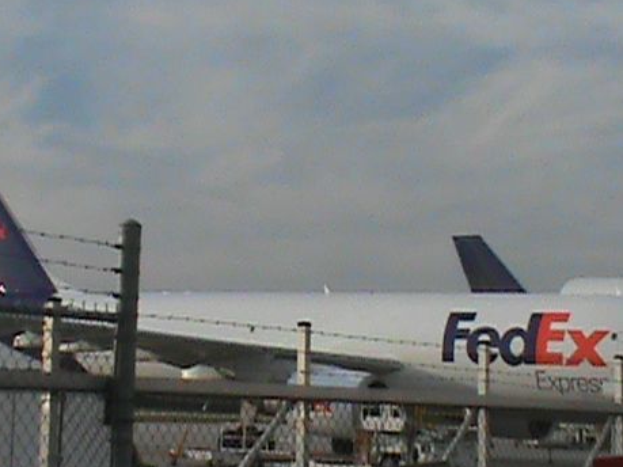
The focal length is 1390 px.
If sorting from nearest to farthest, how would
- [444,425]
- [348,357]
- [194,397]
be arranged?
[194,397] < [444,425] < [348,357]

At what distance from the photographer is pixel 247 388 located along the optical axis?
597cm

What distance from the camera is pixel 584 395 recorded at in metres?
27.6

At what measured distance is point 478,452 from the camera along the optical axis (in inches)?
305

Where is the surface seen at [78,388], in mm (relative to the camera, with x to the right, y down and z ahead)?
(-821, 547, 4888)

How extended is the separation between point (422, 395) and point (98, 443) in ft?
7.27

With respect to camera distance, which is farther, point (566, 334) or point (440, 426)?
point (566, 334)

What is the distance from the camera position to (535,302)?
2988 cm

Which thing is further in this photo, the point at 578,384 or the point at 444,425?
the point at 578,384

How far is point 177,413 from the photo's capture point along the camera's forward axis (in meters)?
6.80

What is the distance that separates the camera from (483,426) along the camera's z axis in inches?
301

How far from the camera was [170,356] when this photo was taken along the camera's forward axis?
31.3 m

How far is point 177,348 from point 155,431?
2313 cm

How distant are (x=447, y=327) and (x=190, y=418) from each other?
24.1 metres

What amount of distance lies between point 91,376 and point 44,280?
32.5 metres

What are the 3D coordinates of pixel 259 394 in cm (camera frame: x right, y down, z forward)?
(-22, 69, 598)

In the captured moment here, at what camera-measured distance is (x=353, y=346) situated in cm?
3365

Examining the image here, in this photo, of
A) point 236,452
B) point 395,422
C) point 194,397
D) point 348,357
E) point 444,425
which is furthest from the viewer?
point 348,357

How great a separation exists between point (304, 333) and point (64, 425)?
3.32m

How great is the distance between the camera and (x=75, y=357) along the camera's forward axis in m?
9.47

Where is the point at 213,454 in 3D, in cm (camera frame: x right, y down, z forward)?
(-57, 129, 809)

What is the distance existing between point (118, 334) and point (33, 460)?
2.84m
